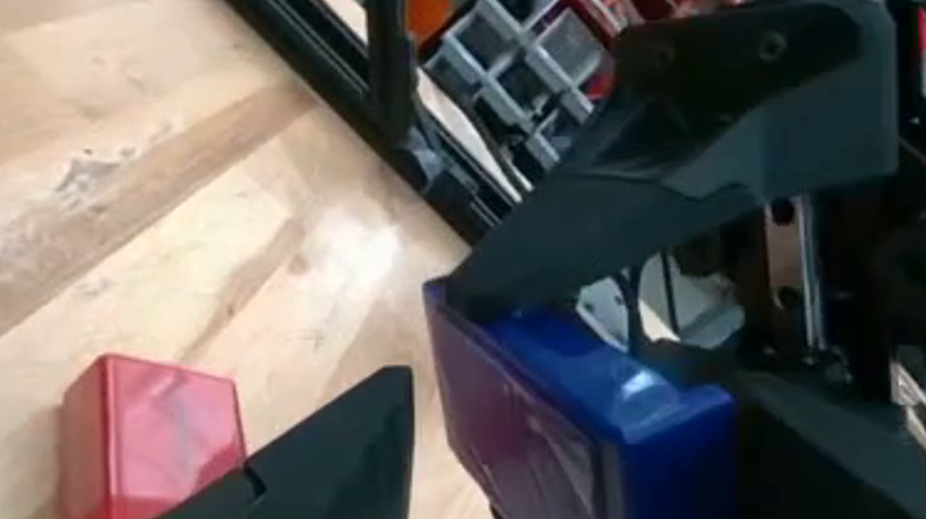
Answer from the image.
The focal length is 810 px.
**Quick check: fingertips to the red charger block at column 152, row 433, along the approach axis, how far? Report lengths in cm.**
approx. 9.0 cm

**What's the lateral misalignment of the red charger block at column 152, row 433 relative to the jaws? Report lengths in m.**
left: 0.101 m

